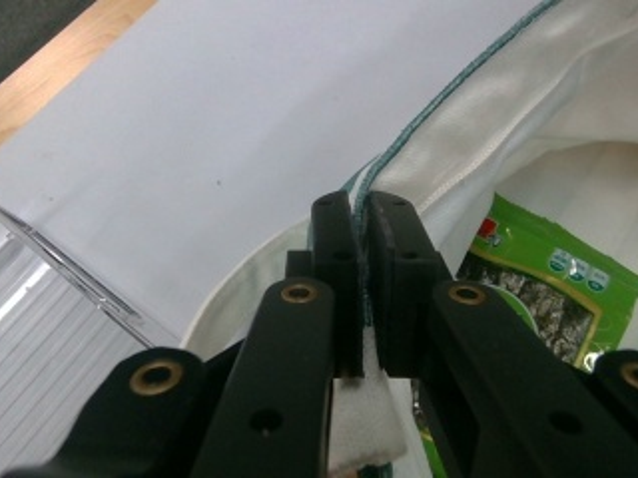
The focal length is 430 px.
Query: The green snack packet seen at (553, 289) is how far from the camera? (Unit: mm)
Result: 210 mm
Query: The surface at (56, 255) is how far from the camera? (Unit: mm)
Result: 248 mm
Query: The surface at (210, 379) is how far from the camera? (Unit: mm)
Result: 65 mm
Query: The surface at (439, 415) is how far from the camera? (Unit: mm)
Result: 73 mm
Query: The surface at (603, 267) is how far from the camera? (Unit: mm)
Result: 212 mm
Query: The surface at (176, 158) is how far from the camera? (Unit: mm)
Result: 268 mm
